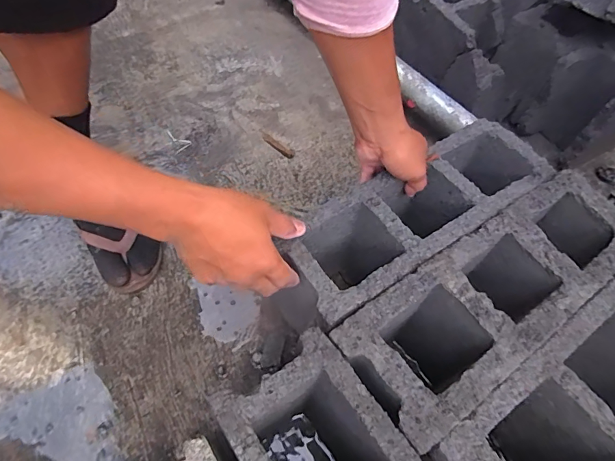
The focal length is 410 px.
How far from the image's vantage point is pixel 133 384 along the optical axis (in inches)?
20.66

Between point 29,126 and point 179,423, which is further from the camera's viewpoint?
point 179,423

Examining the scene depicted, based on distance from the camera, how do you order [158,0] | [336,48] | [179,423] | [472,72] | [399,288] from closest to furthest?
[336,48] < [399,288] < [179,423] < [472,72] < [158,0]

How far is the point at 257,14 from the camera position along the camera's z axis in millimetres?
993

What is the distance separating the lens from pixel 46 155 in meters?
0.253

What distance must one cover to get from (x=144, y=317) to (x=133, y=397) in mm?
105

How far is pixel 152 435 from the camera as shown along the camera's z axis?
0.499 meters

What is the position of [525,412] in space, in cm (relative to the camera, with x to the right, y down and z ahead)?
(23.1, 19.3, 46.1)

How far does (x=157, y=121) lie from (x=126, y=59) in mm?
207

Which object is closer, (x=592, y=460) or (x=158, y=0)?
(x=592, y=460)

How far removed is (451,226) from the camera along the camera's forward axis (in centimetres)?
48.1

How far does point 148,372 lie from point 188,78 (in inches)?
23.52

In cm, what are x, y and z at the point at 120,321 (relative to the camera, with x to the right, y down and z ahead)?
(-26.1, 12.5, 56.4)

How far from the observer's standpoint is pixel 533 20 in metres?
0.756

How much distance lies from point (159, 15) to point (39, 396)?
0.869 metres

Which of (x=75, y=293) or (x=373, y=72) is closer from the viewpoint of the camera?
(x=373, y=72)

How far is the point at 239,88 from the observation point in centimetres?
83.5

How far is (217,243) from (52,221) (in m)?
0.434

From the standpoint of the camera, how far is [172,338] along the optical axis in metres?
0.561

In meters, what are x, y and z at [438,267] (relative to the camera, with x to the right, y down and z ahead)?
(0.138, 0.038, 0.446)

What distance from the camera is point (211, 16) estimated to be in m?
0.974

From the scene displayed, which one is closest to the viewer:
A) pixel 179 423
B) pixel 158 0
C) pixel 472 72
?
pixel 179 423

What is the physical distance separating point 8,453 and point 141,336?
18.6 centimetres
